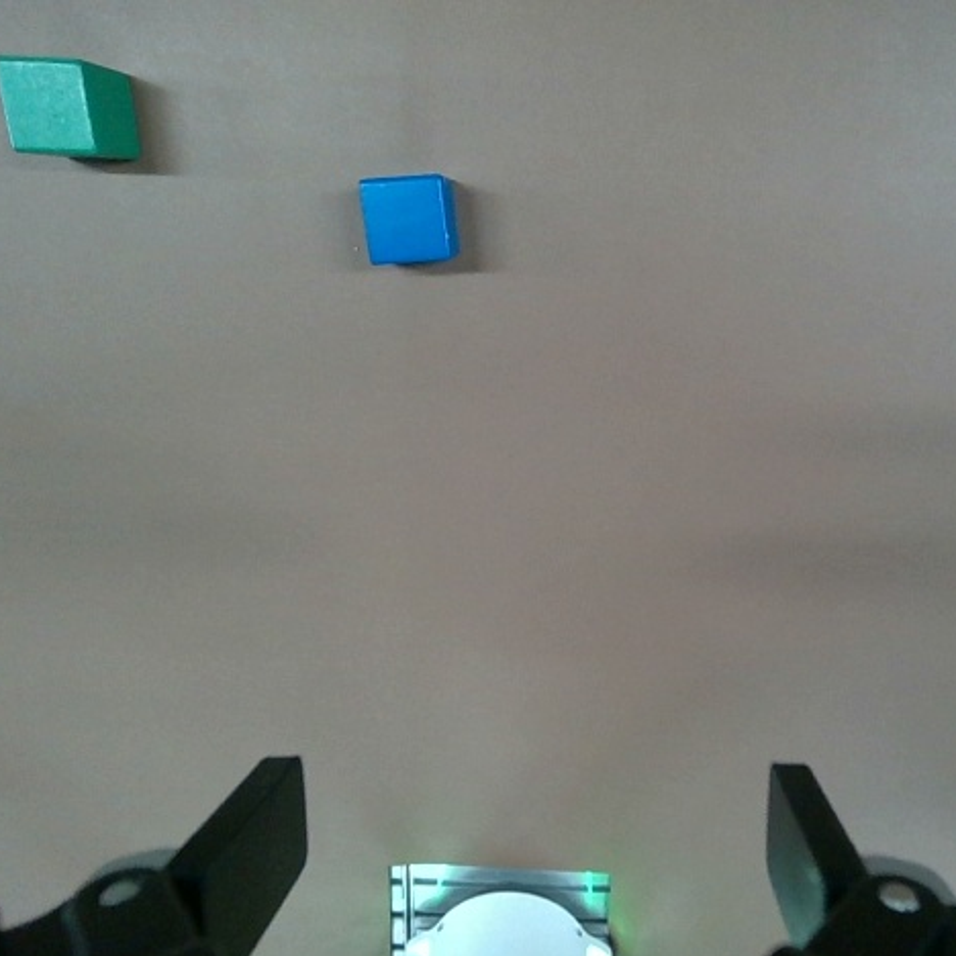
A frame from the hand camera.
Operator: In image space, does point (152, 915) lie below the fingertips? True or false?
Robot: true
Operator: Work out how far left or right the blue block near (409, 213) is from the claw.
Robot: left: 100 mm
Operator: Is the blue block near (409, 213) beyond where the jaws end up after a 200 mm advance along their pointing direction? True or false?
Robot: true
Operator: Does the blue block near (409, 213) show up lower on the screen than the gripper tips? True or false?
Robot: false
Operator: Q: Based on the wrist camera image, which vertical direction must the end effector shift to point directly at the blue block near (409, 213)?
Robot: up
